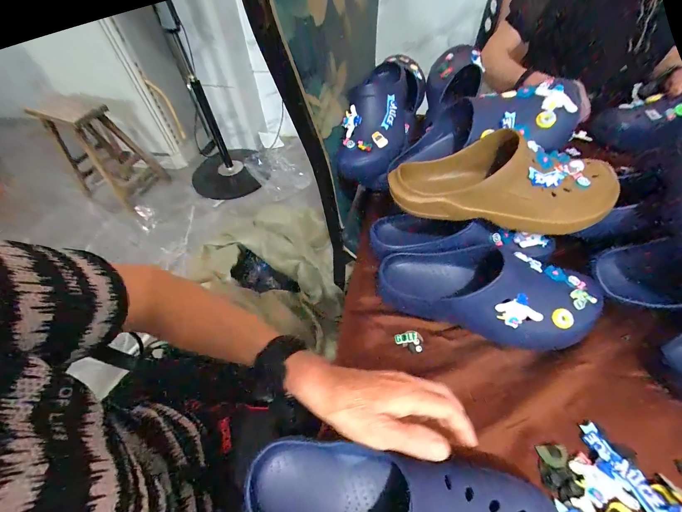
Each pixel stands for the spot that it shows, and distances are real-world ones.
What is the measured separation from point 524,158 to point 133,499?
49.9 centimetres

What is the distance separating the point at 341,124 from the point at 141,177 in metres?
1.65

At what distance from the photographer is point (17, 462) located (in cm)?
14.9

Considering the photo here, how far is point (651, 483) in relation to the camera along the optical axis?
301 mm

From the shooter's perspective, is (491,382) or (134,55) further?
(134,55)

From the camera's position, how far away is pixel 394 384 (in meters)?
0.26

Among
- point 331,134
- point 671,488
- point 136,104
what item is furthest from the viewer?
point 136,104

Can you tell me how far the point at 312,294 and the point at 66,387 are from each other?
28.53 inches

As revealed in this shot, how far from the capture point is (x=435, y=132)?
0.49 meters

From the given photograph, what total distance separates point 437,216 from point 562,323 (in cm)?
20.4

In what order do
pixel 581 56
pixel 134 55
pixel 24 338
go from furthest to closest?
pixel 134 55, pixel 581 56, pixel 24 338

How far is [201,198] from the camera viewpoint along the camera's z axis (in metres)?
1.63

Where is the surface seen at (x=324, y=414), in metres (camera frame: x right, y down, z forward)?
(-0.014, 0.137, 0.250)

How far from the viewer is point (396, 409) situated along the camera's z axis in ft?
0.81

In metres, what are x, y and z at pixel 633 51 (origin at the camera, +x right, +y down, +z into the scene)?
(0.711, -0.497, 0.702)

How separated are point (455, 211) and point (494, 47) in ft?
2.31

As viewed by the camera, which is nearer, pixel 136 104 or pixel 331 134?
pixel 331 134

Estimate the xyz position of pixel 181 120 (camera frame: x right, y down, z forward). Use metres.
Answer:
(-0.880, -0.747, 1.593)

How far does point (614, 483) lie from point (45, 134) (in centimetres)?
224.0

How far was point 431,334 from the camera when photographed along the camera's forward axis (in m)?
0.41

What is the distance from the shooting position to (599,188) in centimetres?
37.0

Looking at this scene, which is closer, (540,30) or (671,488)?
(671,488)

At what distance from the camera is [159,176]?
1734mm
